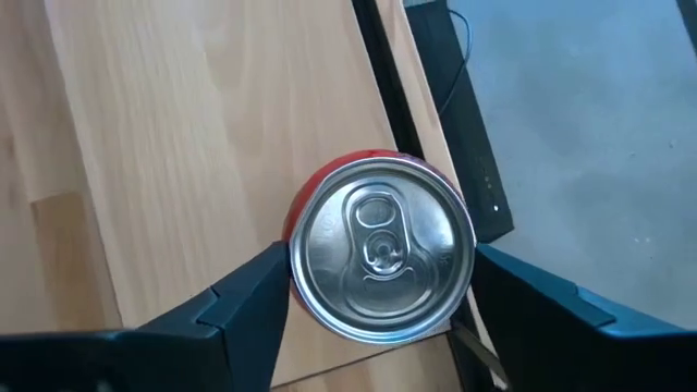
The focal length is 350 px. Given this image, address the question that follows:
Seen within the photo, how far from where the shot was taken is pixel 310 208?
9.8 cm

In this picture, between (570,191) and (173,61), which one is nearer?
(173,61)

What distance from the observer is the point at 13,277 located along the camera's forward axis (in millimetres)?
256

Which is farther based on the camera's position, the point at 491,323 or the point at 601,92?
the point at 601,92

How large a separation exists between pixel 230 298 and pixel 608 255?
4.574 ft

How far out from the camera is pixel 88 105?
223mm

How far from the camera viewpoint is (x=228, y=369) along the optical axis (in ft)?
0.199

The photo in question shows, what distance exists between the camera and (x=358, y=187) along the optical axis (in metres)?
0.100

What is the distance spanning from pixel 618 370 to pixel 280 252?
73 mm

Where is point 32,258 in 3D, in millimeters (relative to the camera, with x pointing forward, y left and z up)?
(257, 238, -45)

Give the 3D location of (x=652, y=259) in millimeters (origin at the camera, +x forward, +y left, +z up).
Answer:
(1159, -988, -208)

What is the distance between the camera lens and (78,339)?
0.034 meters

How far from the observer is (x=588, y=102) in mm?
1176

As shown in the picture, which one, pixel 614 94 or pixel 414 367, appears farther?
pixel 614 94

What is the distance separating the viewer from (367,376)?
0.865 feet

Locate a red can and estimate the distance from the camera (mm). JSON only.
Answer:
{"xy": [380, 256], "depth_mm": 100}

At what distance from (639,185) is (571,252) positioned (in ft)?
1.083

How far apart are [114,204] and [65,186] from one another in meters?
0.078
